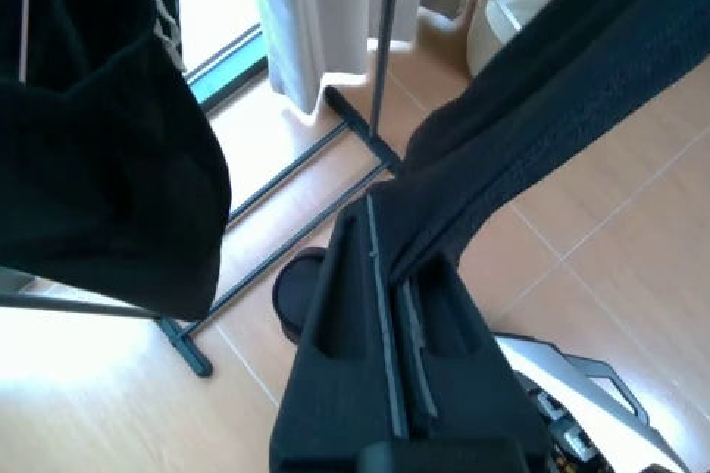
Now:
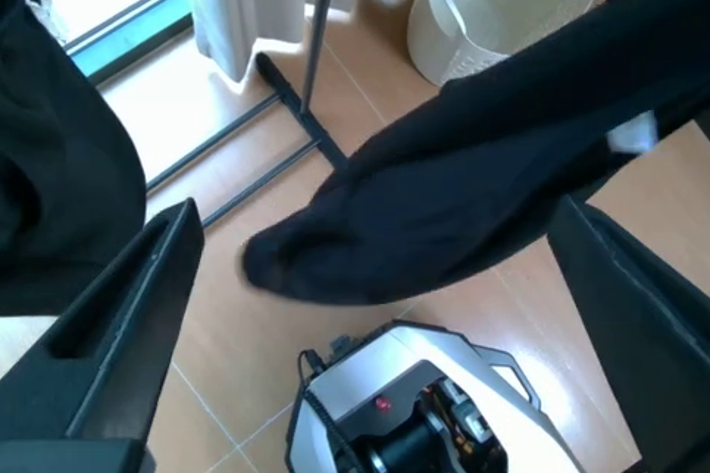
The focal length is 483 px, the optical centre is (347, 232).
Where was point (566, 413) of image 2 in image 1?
[680, 438]
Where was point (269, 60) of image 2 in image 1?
[337, 92]
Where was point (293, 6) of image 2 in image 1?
[357, 40]
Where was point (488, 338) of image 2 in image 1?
[582, 350]
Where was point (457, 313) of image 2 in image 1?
[545, 324]
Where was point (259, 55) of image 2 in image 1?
[327, 88]
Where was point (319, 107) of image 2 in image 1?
[386, 131]
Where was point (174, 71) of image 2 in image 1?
[251, 110]
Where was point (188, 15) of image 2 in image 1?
[263, 58]
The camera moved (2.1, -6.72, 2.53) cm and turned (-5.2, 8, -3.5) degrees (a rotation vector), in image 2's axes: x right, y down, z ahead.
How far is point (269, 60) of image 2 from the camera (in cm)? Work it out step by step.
In image 1: (337, 92)
Lens distortion: small
With the camera's turn undone = (337, 92) rotated by (5.2, -8, 3.5) degrees = (278, 39)
Disparity in y = 39 − 60 = -21 px
Pixels from centre = 39 − 232 = -193 px
Depth = (focal length × move down − pixels from centre × move ahead) / disparity = (483 × (-6.72) − (-193) × 2.53) / (-21) = (-3245.76 − (-488.29)) / (-21) = -2757.47 / (-21) = 131.3 cm
